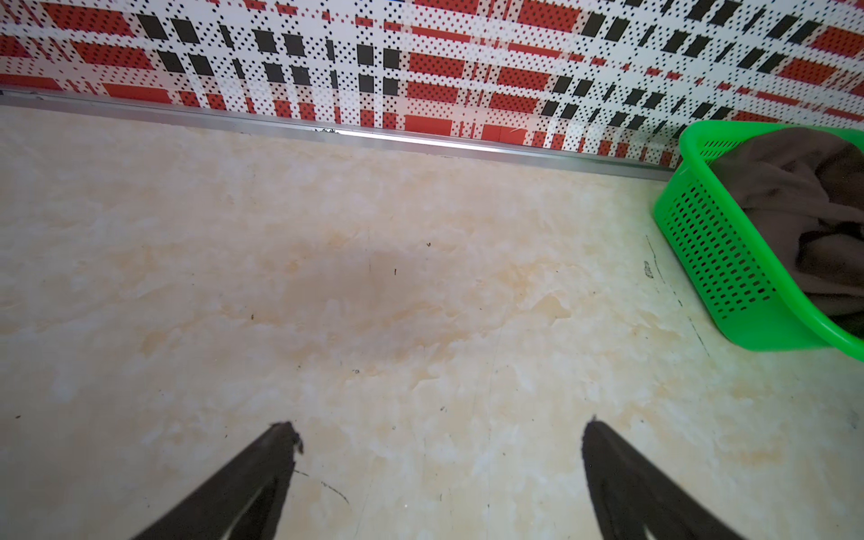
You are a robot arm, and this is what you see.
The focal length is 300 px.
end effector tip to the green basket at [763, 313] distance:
36.0 cm
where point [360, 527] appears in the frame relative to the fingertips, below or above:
below
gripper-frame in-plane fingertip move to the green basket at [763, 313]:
30.7 cm right, 7.7 cm down
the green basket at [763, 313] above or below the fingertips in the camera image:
above
